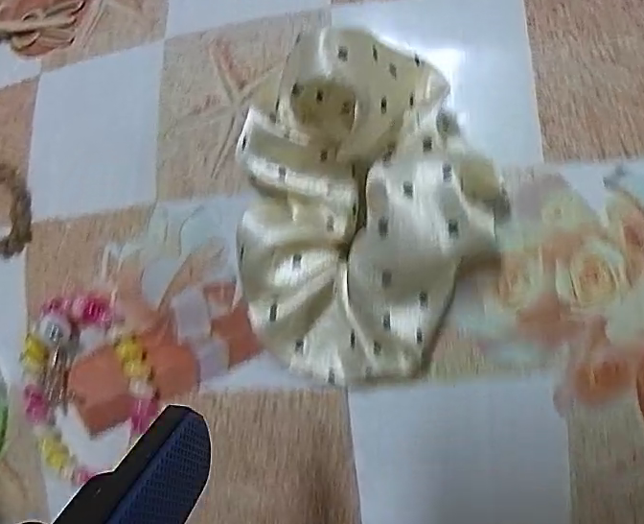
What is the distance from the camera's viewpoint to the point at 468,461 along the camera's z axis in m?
0.17

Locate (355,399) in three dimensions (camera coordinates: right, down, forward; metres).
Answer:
(0.009, 0.043, 0.182)

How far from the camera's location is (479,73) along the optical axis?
18.0 cm

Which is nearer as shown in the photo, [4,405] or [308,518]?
[308,518]

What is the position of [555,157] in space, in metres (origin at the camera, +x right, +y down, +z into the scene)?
(0.072, -0.033, 0.171)

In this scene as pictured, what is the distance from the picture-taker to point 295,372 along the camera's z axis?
7.39 inches

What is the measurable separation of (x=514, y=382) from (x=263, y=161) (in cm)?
9.9

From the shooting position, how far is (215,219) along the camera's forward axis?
0.20 m

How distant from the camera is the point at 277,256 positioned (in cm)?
16.7

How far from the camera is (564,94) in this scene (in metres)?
0.17

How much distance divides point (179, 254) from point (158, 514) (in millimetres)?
119

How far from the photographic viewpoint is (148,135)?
0.21m

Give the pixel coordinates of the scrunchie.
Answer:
(357, 215)

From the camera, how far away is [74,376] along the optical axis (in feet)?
0.69

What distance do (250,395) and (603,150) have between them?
13.9cm

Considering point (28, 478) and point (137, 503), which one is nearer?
point (137, 503)

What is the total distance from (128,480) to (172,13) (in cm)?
18.3

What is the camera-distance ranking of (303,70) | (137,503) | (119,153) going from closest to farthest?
1. (137,503)
2. (303,70)
3. (119,153)
